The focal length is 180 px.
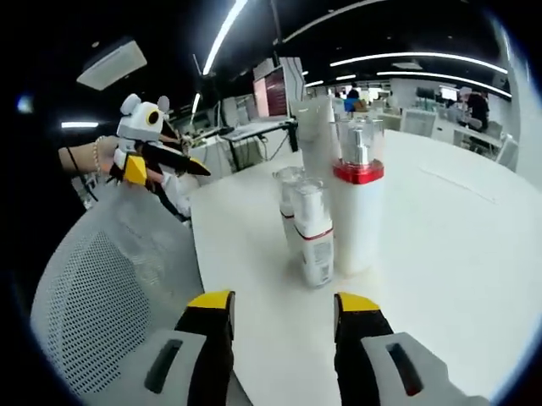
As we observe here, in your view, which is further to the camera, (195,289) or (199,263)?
(199,263)

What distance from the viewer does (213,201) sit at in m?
0.446

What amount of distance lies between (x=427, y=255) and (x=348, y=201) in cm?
16.4

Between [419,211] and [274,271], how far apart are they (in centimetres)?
27.6

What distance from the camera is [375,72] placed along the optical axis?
354.5cm

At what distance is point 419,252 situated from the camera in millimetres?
187

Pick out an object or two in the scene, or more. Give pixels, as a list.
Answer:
- grey mesh chair (110, 288)

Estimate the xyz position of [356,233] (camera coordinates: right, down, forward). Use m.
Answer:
(0.071, 0.023, 0.155)

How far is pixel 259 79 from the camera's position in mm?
727

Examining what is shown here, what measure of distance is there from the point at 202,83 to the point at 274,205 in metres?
1.730

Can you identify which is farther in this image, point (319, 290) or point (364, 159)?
point (319, 290)

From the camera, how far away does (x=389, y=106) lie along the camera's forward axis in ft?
12.739

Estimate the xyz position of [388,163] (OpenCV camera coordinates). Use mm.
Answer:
(325, -139, 457)

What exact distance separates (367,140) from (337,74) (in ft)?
18.929

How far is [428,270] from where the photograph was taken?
0.159 metres

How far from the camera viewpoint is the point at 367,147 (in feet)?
0.408

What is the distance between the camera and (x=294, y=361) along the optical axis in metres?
0.119

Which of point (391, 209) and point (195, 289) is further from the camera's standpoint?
point (391, 209)
